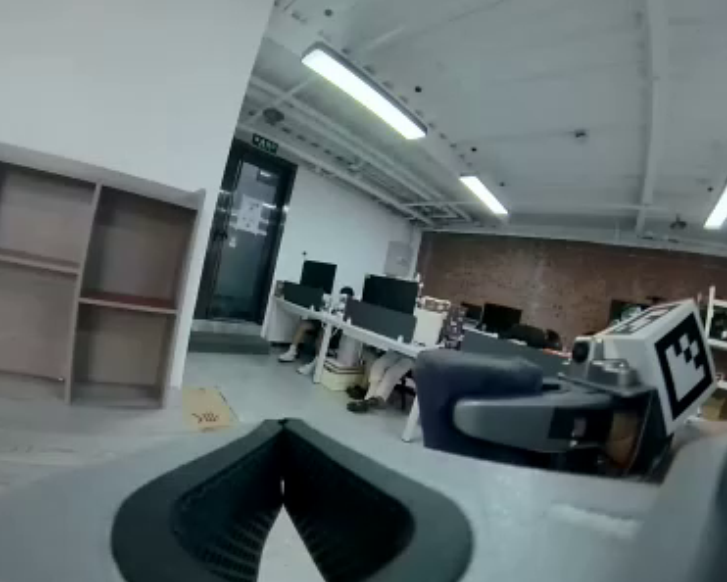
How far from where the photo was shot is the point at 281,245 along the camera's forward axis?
3908mm

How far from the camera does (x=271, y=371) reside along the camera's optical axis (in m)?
3.108

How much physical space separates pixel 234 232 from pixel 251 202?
1.498 feet

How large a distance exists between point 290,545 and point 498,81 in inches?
115.17

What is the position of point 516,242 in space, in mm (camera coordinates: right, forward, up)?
(2568, 4868, 782)

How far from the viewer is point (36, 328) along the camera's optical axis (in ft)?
1.555

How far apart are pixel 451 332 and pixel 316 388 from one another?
57.56 inches

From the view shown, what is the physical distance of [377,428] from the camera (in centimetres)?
251.4

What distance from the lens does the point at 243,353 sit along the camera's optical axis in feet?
10.877

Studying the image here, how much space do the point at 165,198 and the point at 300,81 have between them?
2361 mm

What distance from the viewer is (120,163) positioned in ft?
1.897

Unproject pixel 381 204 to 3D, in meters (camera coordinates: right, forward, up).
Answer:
(0.342, 5.190, 1.518)

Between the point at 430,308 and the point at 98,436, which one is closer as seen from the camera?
the point at 98,436

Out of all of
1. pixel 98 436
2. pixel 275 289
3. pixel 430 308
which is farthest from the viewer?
pixel 275 289

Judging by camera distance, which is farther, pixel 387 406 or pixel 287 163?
pixel 287 163

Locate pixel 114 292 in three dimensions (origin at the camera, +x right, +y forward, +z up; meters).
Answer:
(-0.659, 0.615, -0.013)

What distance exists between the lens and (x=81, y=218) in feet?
1.726

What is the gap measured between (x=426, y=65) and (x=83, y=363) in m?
2.763

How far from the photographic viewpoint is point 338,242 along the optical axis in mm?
4610

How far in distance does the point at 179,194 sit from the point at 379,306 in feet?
7.417

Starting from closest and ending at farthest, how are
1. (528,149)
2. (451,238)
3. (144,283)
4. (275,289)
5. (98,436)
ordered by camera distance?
(98,436) → (144,283) → (528,149) → (275,289) → (451,238)

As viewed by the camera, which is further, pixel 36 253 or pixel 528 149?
pixel 528 149

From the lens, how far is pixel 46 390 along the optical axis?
1.501ft
